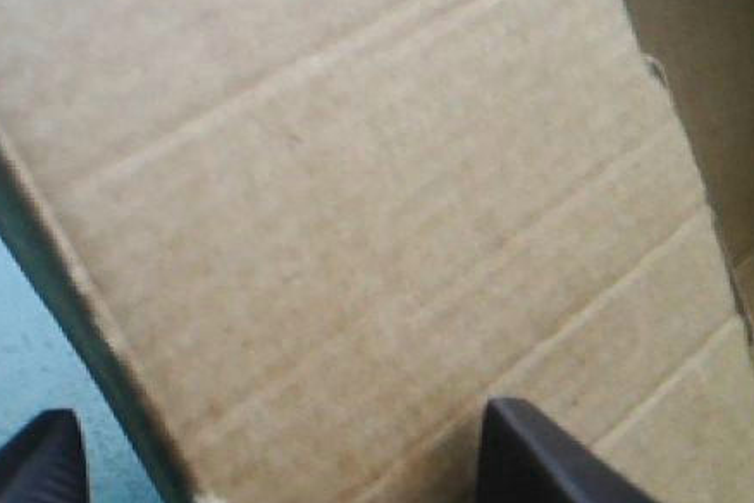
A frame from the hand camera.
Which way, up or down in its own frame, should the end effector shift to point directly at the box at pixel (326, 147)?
up
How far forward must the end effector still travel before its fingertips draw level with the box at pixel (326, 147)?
0.5 in
